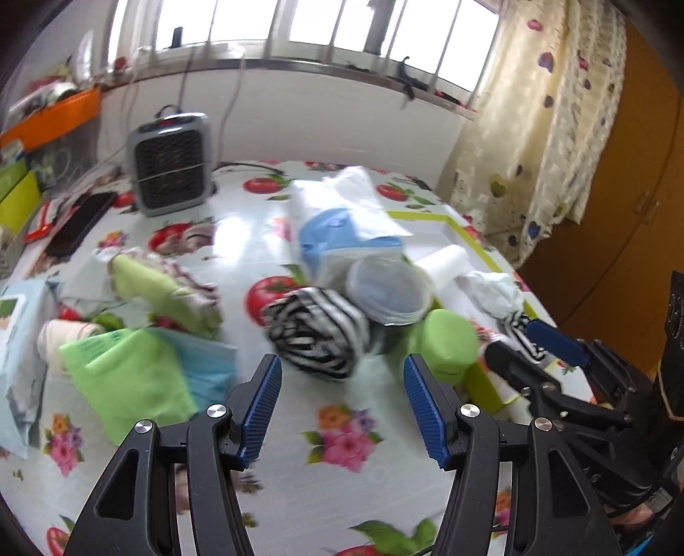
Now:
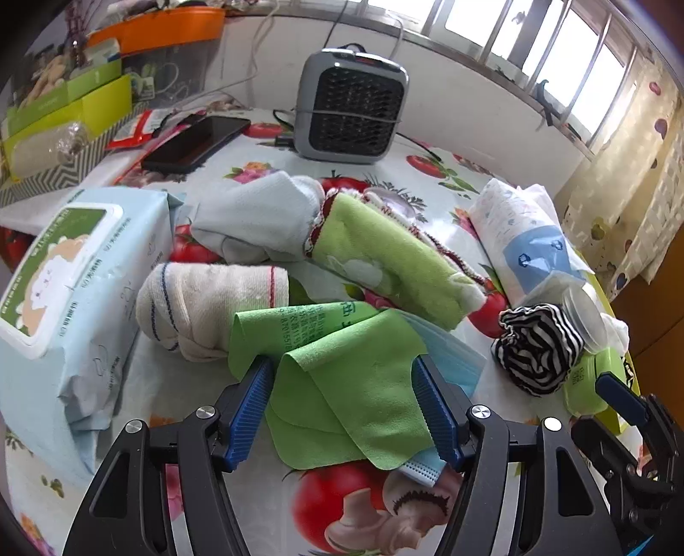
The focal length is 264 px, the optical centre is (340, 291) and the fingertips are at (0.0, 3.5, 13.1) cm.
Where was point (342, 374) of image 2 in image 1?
[117, 378]
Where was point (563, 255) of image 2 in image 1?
[347, 230]
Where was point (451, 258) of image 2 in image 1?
[184, 277]
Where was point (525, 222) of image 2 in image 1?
[308, 213]
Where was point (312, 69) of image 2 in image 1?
[130, 148]
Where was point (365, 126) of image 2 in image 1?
[180, 177]
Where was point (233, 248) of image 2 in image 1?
[82, 305]
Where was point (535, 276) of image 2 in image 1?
[316, 262]
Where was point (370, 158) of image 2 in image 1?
[196, 200]
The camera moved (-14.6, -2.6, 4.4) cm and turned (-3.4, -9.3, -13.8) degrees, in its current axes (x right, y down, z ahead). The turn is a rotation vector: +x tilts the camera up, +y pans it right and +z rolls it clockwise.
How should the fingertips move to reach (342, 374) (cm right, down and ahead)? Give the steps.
Match in image 1: (117, 378)
Lens distortion: too large to triangulate
Estimated depth: about 11.9 cm
Right of the camera: about 0.1 cm
Down from the camera: about 3.9 cm
From the fingertips = (right, down, depth) - fingertips = (0.1, 3.9, 11.9) - (0.0, 3.5, 13.1) = (0.1, 0.4, -1.2) cm
Between the fingers? yes
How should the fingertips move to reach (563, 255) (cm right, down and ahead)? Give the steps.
Match in image 1: (347, 230)
Lens distortion: too large to triangulate
Estimated depth: about 17.1 cm
Right of the camera: about 19.9 cm
Down from the camera: about -3.2 cm
From the fingertips = (right, down, depth) - fingertips = (19.9, -3.2, 17.1) - (0.0, 3.5, 13.1) = (19.9, -6.7, 4.0) cm
Between the fingers? no
